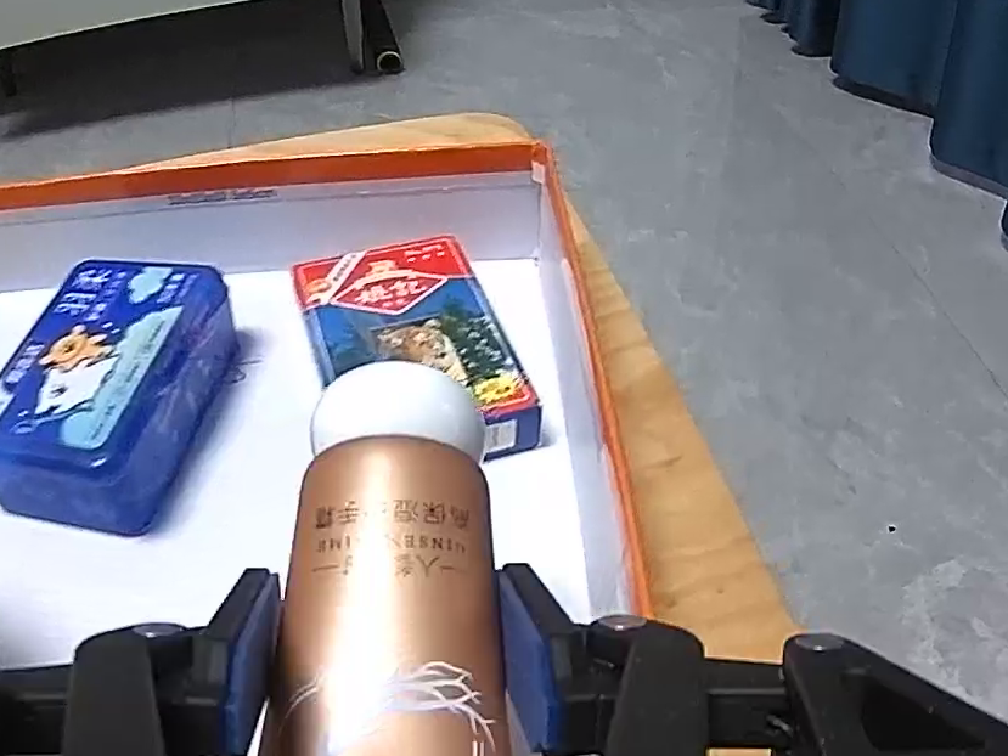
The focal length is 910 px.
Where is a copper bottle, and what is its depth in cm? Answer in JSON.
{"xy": [394, 643], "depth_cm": 11.7}
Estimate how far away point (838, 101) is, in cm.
120.5
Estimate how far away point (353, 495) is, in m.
0.14
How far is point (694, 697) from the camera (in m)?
0.08
